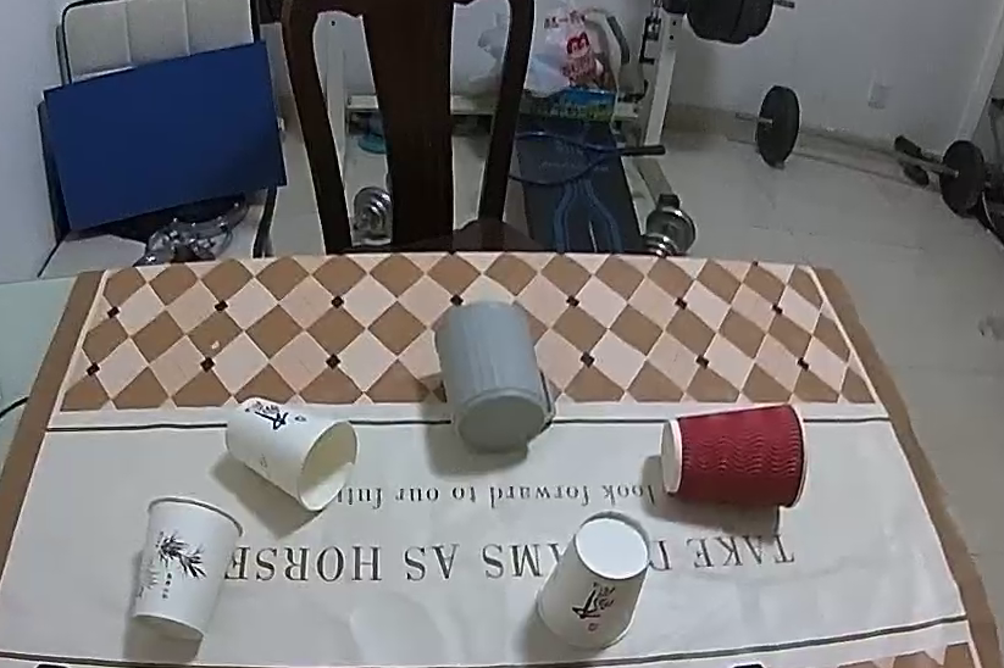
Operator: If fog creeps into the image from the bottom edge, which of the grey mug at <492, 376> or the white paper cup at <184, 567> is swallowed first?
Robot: the white paper cup
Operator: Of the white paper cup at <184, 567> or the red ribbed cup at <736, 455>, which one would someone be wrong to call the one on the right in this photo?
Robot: the white paper cup
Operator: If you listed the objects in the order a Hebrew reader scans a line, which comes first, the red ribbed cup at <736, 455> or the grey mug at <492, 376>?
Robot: the red ribbed cup
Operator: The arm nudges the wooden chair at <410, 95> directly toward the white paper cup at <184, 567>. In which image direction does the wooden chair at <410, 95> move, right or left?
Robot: left
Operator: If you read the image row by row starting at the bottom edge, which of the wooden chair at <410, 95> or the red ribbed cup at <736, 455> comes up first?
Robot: the red ribbed cup
